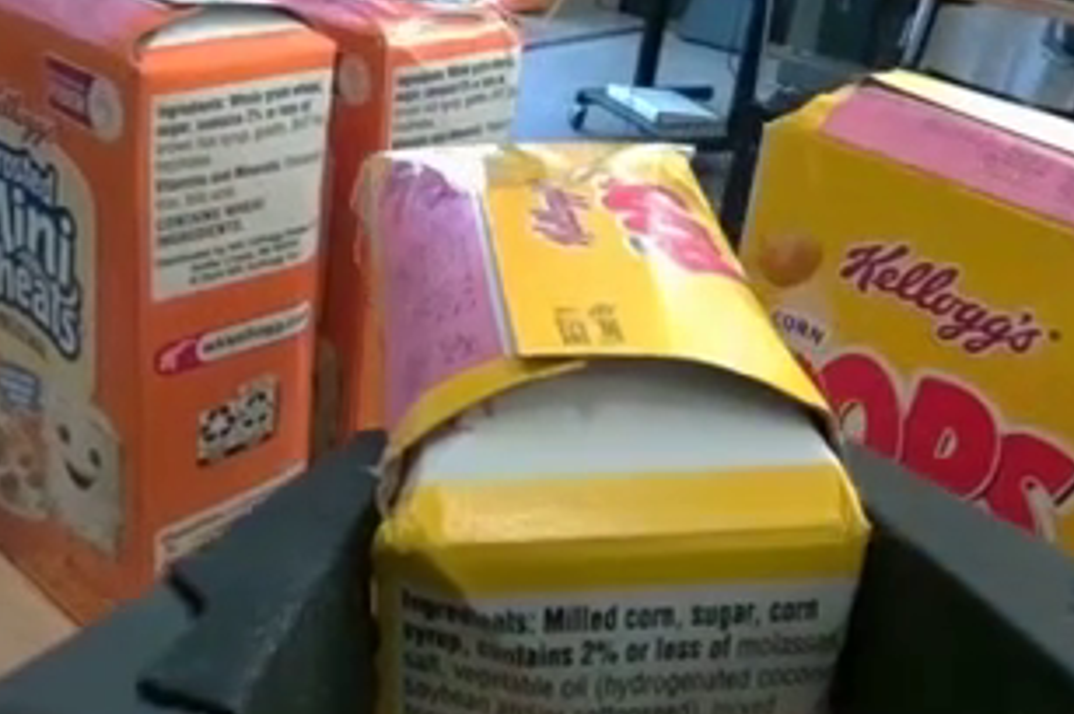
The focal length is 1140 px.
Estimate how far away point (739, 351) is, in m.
0.091
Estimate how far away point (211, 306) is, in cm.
19.4
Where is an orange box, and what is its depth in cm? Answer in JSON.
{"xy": [120, 82], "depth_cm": 17.2}
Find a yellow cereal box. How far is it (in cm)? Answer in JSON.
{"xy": [620, 540], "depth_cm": 8.0}
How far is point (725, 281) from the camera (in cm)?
10.1
